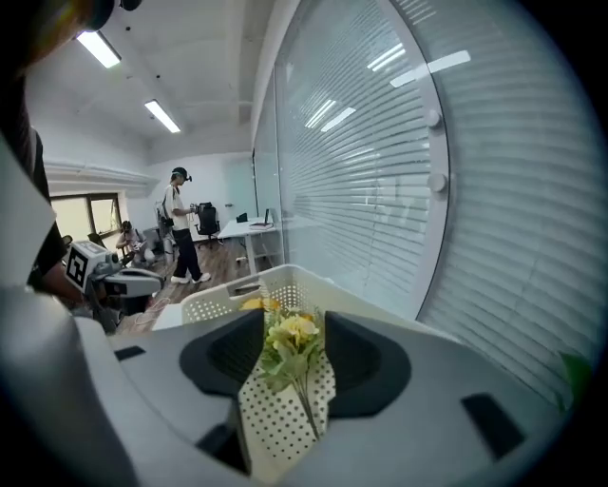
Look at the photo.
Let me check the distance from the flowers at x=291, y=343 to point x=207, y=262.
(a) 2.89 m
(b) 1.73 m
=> a
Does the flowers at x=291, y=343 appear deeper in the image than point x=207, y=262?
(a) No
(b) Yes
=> a
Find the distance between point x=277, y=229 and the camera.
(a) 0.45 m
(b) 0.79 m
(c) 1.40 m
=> c
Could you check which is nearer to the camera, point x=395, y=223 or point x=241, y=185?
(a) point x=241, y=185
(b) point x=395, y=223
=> b
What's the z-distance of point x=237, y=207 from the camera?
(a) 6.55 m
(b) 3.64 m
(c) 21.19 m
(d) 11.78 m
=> b
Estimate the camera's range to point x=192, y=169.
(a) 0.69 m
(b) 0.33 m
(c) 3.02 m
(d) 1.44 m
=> c
